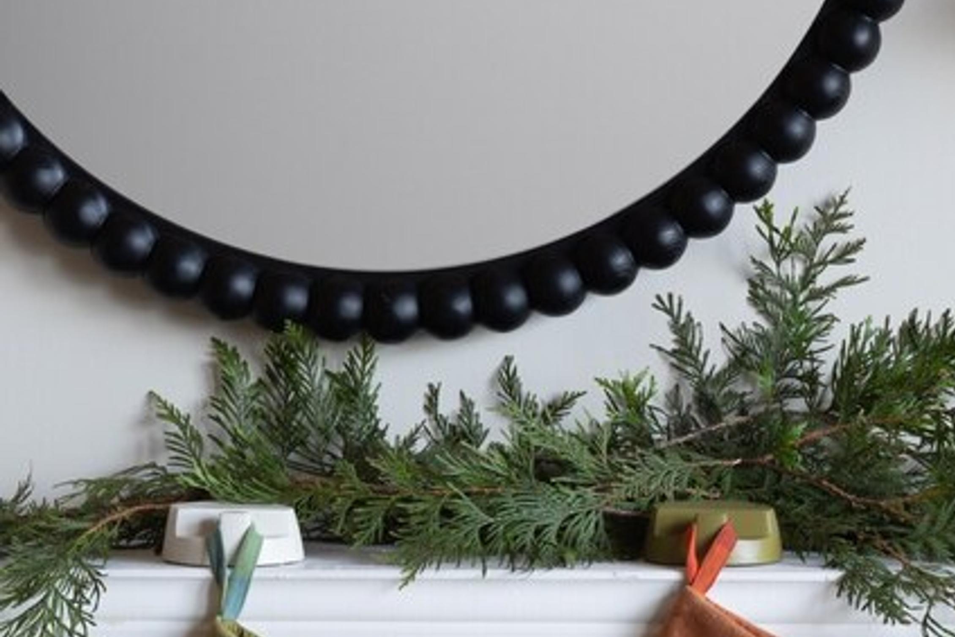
Q: Judge whether the stocking hanging loop at [236, 570] lies more than 90 centimetres away from the camera. True or false?
A: True.
Q: In this image, is the spot at pixel [148, 618] over 80 centimetres away from the camera? True or false?
A: True.
Q: How far away from the viewer does the spot at pixel [476, 547] sit? A rough figure will do. Write numbers in words.
A: One hundred sixty-five centimetres.
Q: Tell me the distance between the camera and the spot at pixel [918, 12]. A rough figure will do. Write numbers in words.
A: One hundred eighty centimetres.
Q: How much is the distance from the spot at pixel [148, 618] to the stocking hanging loop at [236, 570]? A rough figure will do. Write numbers in words.
A: Seven centimetres.
Q: Taking depth into account, what's the distance between the spot at pixel [162, 342] and the spot at pixel [476, 547]? A rough figure will do. Write numbers in words.
A: Thirty centimetres.
Q: Has the spot at pixel [162, 342] got more than 100 centimetres of space between it and the camera? True or false?
A: True.
